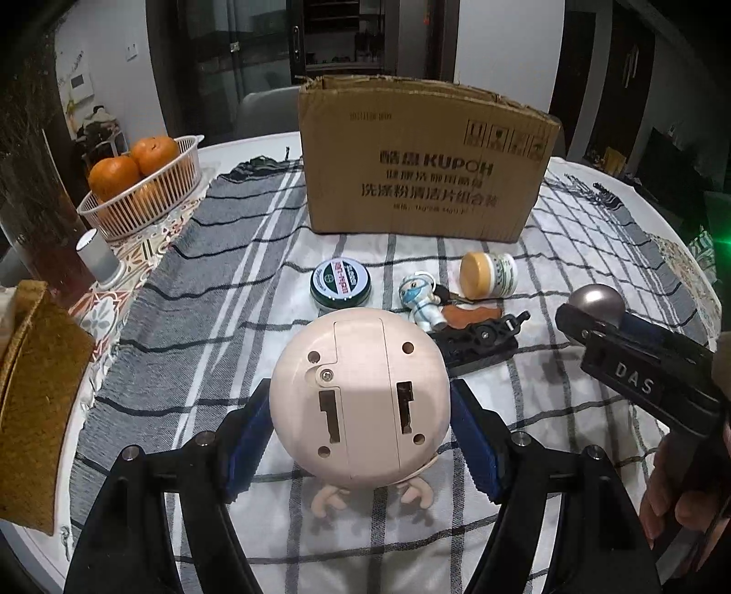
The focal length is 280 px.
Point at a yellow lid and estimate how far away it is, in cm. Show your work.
Position in the image: (475, 277)
Endpoints: (475, 251), (475, 299)
Size in the image = 299 - 251 = 48 px
True size ≈ 3.8 cm
Distance from the camera = focal length × true size / size in the image = 280 × 3.8 / 48 = 22.2 cm
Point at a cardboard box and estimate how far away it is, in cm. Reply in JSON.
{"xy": [399, 155], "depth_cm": 20.7}
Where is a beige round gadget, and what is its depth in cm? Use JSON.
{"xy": [359, 390], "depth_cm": 9.0}
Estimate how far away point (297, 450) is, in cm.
8.3
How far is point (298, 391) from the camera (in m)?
0.090
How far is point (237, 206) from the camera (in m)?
0.329
